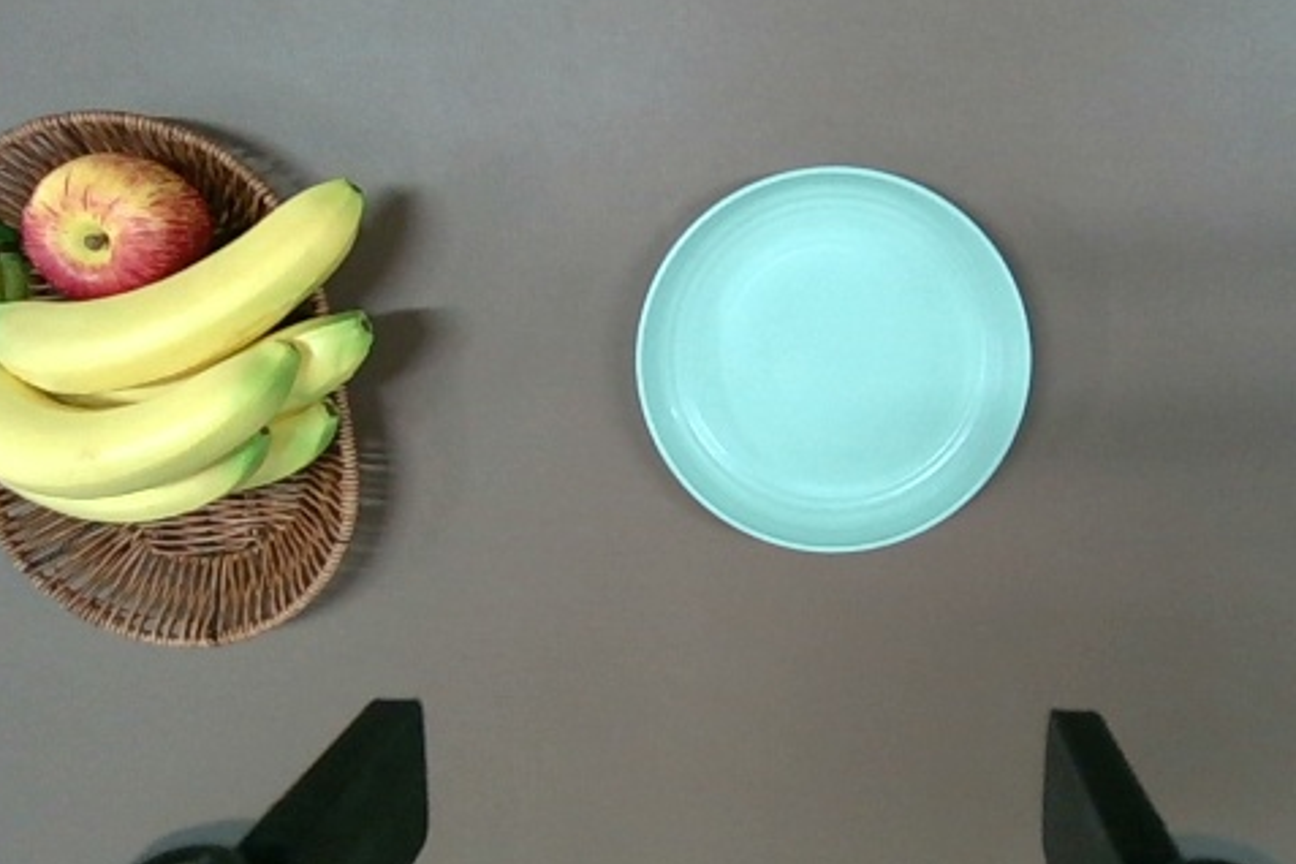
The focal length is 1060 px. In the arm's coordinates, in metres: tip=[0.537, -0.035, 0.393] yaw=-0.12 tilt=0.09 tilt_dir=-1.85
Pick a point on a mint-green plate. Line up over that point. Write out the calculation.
Mint-green plate: pixel (835, 338)
Where the gripper would land: (795, 358)
Gap right in the image: about 0.021 m
Gap up in the image: about 0.011 m
Image right, in the arm's axes = (cos(yaw), sin(yaw)) = (cos(-0.12), sin(-0.12)) = (0.993, -0.120)
Image up, in the arm's axes = (-sin(yaw), cos(yaw)) = (0.120, 0.993)
Move = gap right * image right + gap up * image up = 0.021 * (0.993, -0.120) + 0.011 * (0.120, 0.993) = (0.022, 0.008) m
Goal = tip + move = (0.537, -0.035) + (0.022, 0.008) = (0.559, -0.027) m
Length of the move = sqrt(0.022^2 + 0.008^2) = 0.023 m
Lined up before the move (within 0.02 m)? 0.023 >= 0.02, so no
